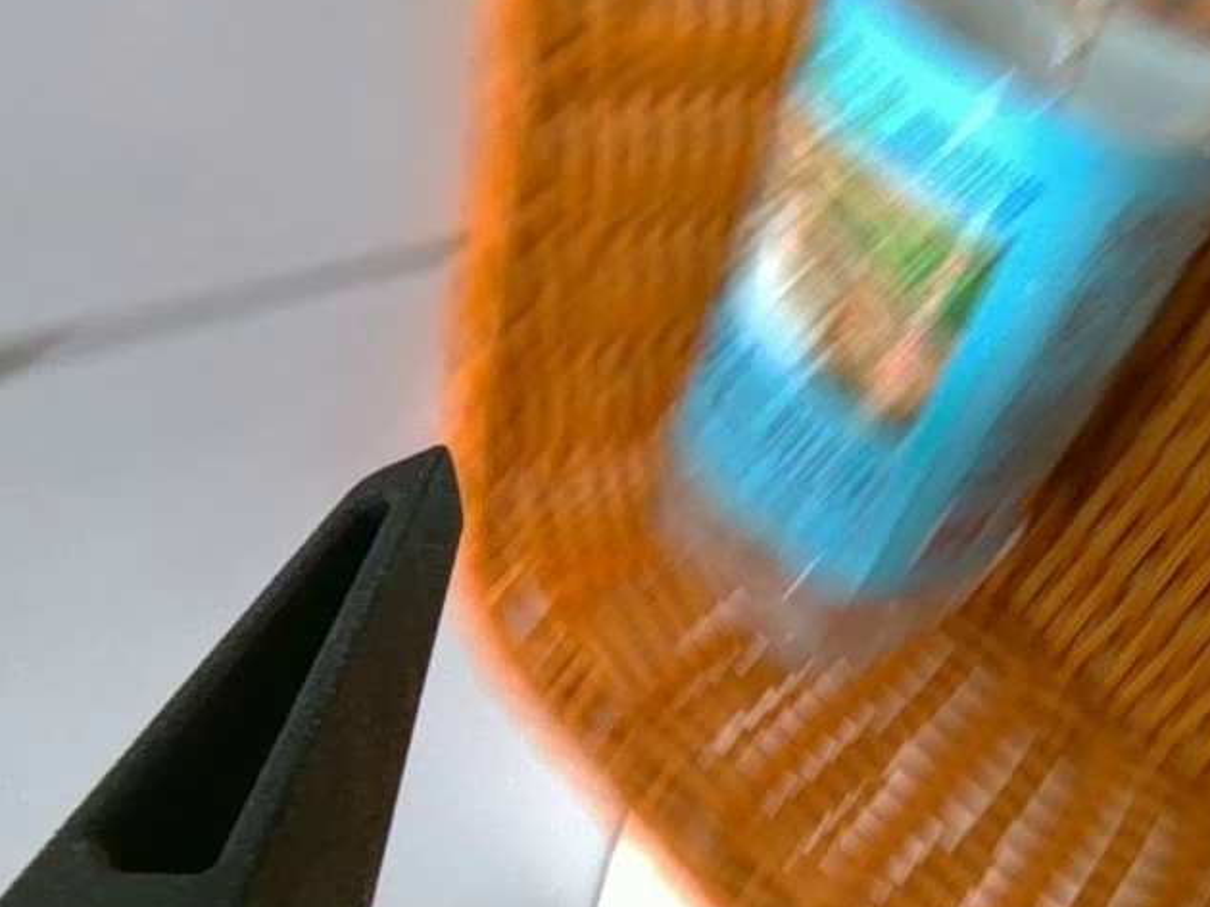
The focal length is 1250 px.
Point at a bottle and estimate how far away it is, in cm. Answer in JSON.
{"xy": [1095, 8], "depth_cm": 14.6}
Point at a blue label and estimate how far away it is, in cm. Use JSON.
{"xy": [974, 239], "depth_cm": 16.3}
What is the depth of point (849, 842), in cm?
23.3
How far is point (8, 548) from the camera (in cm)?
19.9
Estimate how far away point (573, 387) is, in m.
0.232
